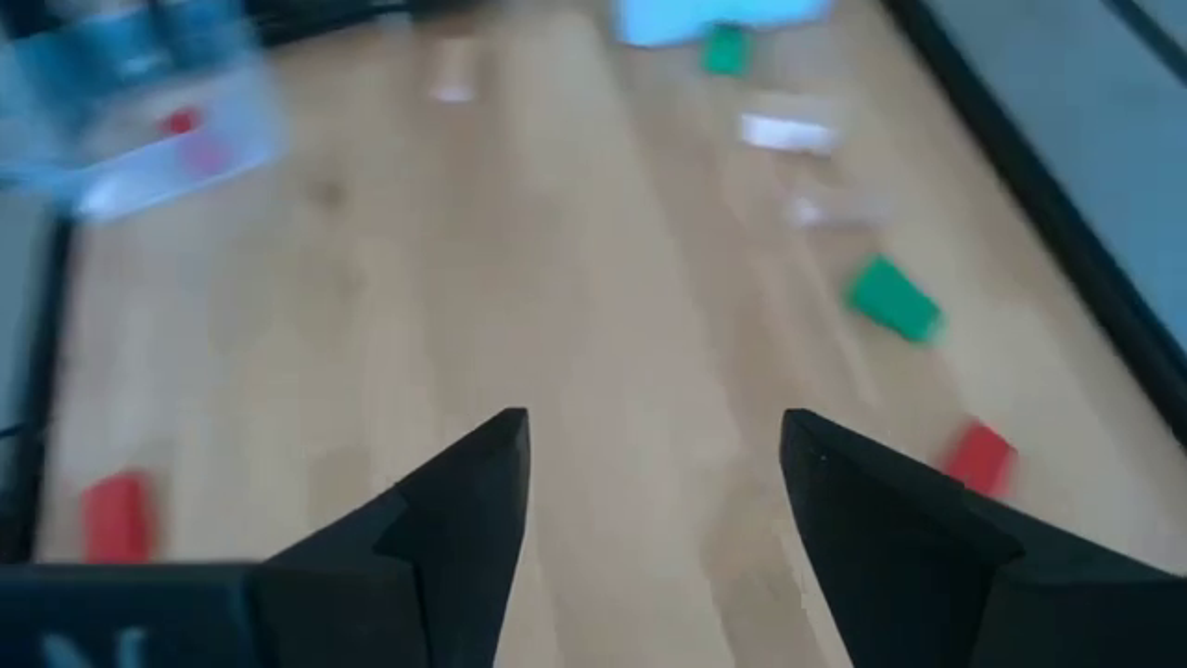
Q: To widen the gap between the green block at [883, 295] and the red block at [117, 501] by moving only the red block at [117, 501], should it be shoved left or right in the image?
A) right
B) left
A: B
Q: Measuring in pixels up from the bottom edge of the photo, is the red block at [117, 501] at a lesser height than the green block at [883, 295]?
A) no
B) yes
A: B
Q: If the arm must approach the red block at [117, 501] from the side without crossing over the green block at [883, 295] in the image, should it come from the left or right?
A) left
B) right
A: A
